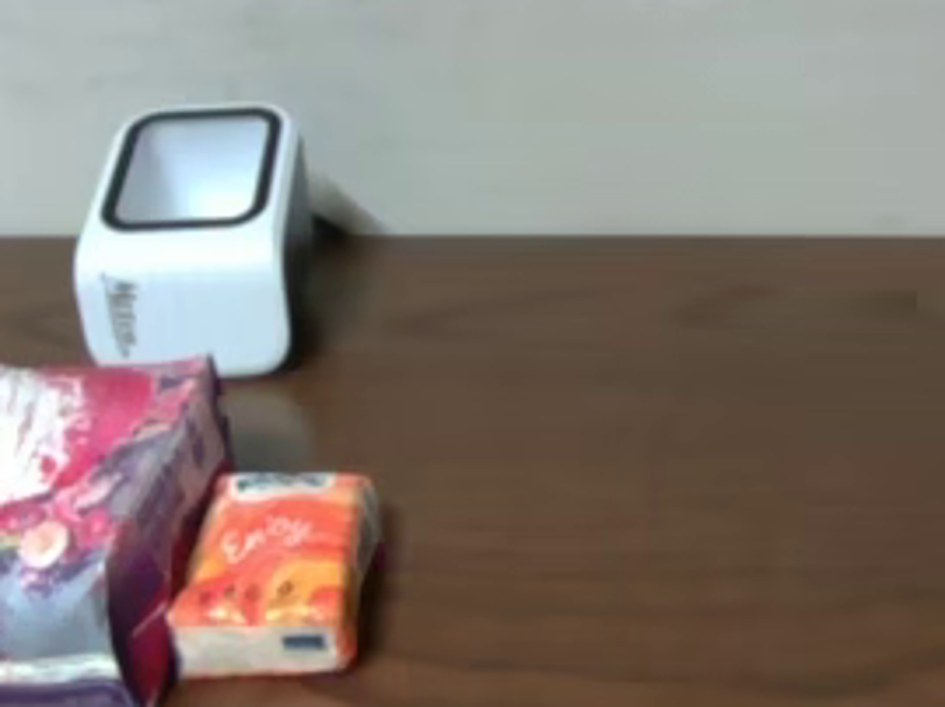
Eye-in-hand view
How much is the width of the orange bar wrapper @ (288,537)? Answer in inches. For the orange bar wrapper @ (288,537), the width is 2.0 in.
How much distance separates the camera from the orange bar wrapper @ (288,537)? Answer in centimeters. The orange bar wrapper @ (288,537) has a depth from the camera of 34.4 cm.
